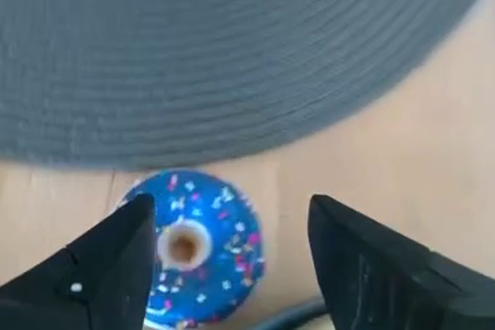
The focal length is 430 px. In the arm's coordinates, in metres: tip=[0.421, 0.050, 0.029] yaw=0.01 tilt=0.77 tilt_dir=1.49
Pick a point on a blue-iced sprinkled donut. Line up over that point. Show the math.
Blue-iced sprinkled donut: at (209, 258)
Spot straight below the gripper: (218, 238)
Offset right in the image ≈ -0.002 m
Offset up in the image ≈ -0.005 m
Image right, in the arm's axes = (cos(yaw), sin(yaw)) = (cos(0.01), sin(0.01)) = (1.000, 0.010)
Image up, in the arm's axes = (-sin(yaw), cos(yaw)) = (-0.010, 1.000)
Move = offset right * image right + offset up * image up = -0.002 * (1.000, 0.010) + (-0.005) * (-0.010, 1.000) = (-0.002, -0.005) m
Goal = tip + move = (0.421, 0.050) + (-0.002, -0.005) = (0.419, 0.045) m
Length of the move = sqrt((-0.002)^2 + (-0.005)^2) = 0.005 m
Already lined up (within 0.02 m)? 0.005 < 0.02, so yes
